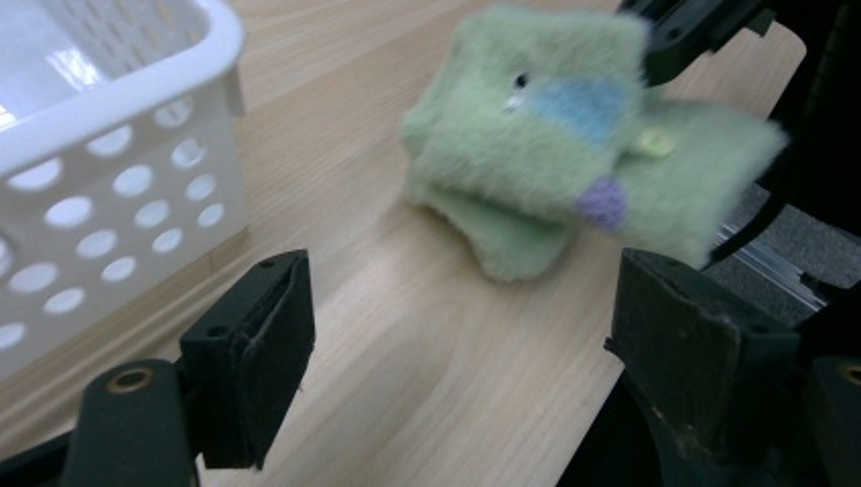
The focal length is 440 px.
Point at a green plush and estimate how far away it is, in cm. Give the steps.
Pixel: (551, 149)
Endpoints: (443, 65), (710, 246)
Apparent size = √((710 - 443)² + (246 - 65)²) = 323 px
Real size ≈ 11.1 cm
Depth = focal length · real size / apparent size = 440 · 11.1 / 323 = 15.1 cm
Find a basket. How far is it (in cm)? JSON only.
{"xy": [124, 197], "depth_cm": 11.0}
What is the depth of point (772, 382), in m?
0.06
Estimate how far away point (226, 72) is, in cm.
9.5
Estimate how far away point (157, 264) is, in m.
0.14
